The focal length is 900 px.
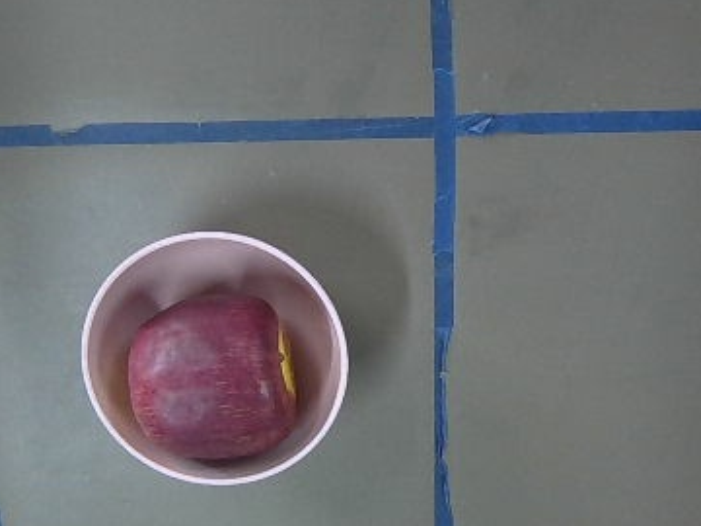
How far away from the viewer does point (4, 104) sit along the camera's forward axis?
0.445 metres

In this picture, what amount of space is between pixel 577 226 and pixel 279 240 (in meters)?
0.147

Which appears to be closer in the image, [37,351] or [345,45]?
[345,45]

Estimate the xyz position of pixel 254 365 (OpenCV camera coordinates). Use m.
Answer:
(-0.042, 0.044, 0.393)

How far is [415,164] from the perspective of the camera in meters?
0.440

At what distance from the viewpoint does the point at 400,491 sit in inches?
18.68

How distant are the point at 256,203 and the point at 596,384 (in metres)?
0.196

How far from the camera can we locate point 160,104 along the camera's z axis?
1.447 ft

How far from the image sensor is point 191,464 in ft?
1.390

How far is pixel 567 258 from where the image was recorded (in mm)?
444

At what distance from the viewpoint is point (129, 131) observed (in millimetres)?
445

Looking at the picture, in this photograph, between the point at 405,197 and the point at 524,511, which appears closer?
the point at 405,197

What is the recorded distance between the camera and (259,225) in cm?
45.1

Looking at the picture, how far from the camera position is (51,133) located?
1.466 ft

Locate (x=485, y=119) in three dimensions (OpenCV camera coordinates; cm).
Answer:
(6.5, -6.8, 43.3)

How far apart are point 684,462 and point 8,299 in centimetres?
35.7

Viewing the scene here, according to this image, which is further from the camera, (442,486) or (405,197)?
(442,486)

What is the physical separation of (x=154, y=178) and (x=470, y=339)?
0.175 metres

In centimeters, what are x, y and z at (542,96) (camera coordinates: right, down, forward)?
(9.1, -7.9, 43.0)

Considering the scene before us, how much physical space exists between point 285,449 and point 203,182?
0.135 metres

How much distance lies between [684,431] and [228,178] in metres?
0.266
